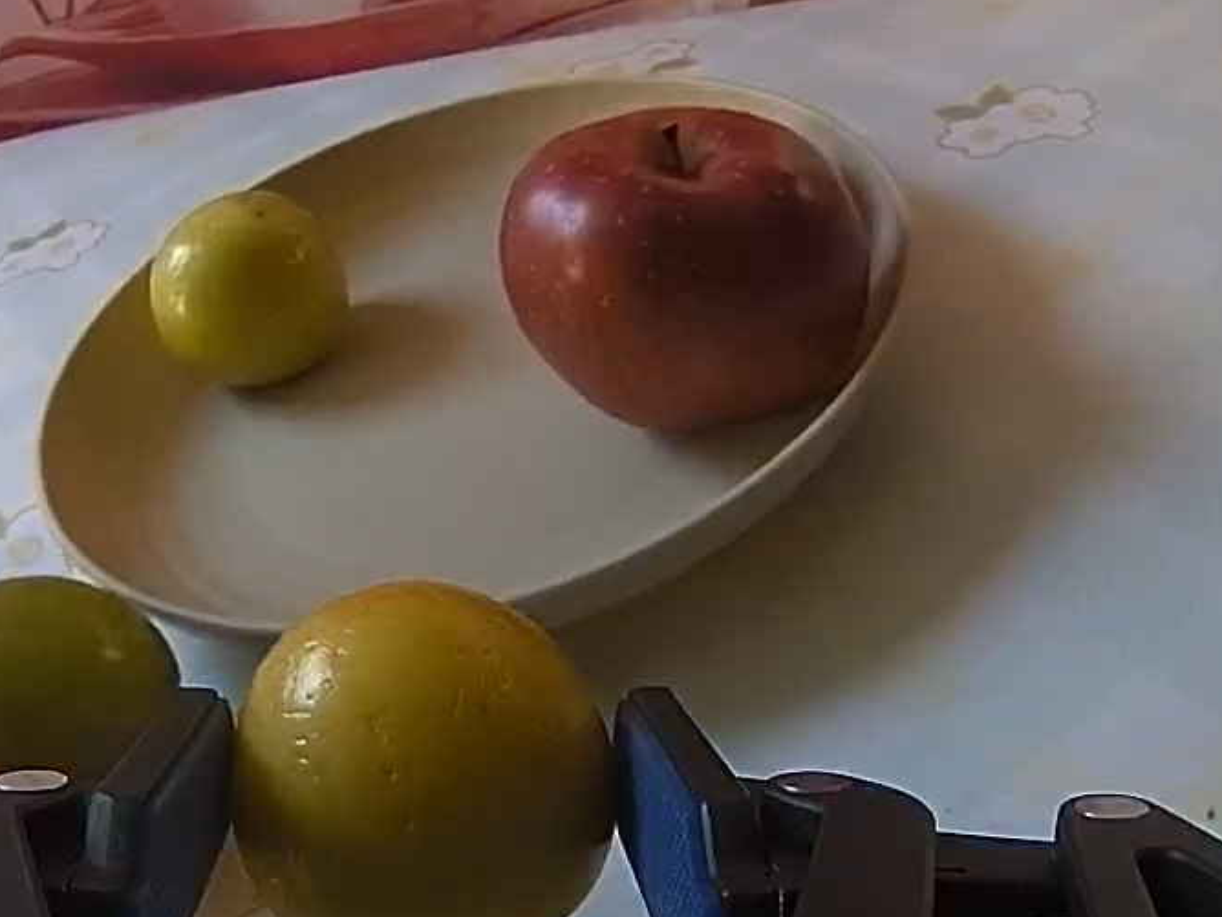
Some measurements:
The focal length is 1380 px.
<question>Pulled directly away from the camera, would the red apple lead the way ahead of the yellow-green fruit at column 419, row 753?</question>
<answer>yes</answer>
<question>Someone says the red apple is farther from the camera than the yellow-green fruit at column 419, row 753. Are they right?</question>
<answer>yes</answer>
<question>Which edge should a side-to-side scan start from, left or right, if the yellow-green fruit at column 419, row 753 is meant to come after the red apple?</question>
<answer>right</answer>
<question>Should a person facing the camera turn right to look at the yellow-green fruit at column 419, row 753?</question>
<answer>yes</answer>
